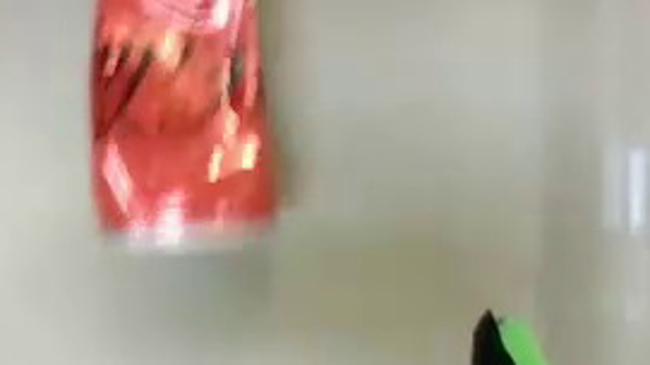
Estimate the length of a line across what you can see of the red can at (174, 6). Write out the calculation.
Actual size ≈ 4.2 cm
Opposite edges: (96, 9), (256, 3)
Apparent size = √((256 - 96)² + (9 - 3)²) = 160 px
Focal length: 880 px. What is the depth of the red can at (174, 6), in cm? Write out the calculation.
Distance = focal length × actual size / apparent size = 880 × 4.2 / 160 = 23.1 cm
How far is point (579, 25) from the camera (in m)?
0.248
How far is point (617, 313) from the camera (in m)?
0.250
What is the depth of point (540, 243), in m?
0.253
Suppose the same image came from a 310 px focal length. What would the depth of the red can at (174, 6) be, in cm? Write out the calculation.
Distance = focal length × actual size / apparent size = 310 × 4.2 / 160 = 8.1 cm
